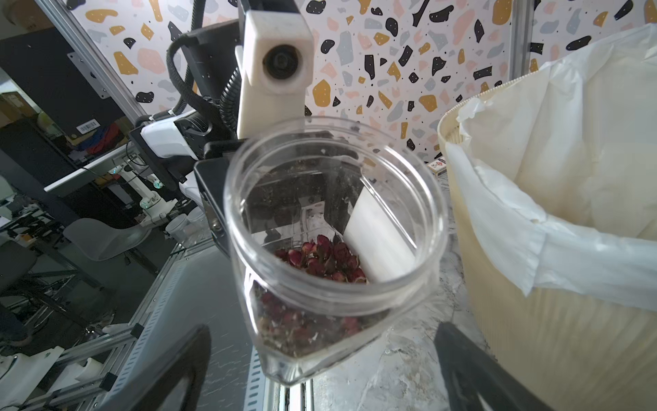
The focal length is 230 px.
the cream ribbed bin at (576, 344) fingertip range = 20.2 cm
